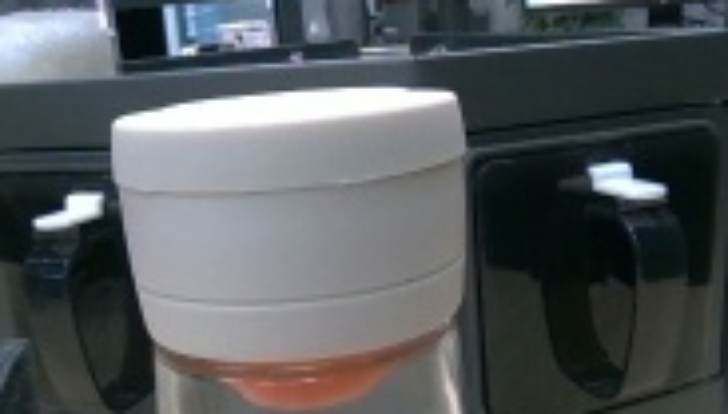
**Question:** Camera distance of the point at (196, 149)? Measure in mm. Tell me briefly.
**Answer:** Roughly 122 mm from the viewpoint.

**Question:** Tell me the depth offset from the point at (403, 145) to the point at (101, 41). Measure in mm. Tell me briefly.
**Answer:** Roughly 191 mm farther from the camera.

**Question:** How far away does the point at (184, 193) sit from the point where this was shot? Measure in mm. Tell me briefly.
**Answer:** Its depth is about 124 mm.

**Question:** Estimate the depth separation of the point at (69, 1) relative to the point at (224, 404). Measure in mm. Tell me briefly.
**Answer:** Close to 179 mm.

**Question:** Along the viewing direction, how far away is the point at (419, 276)? Measure in mm. Tell me briefly.
**Answer:** 130 mm or so.

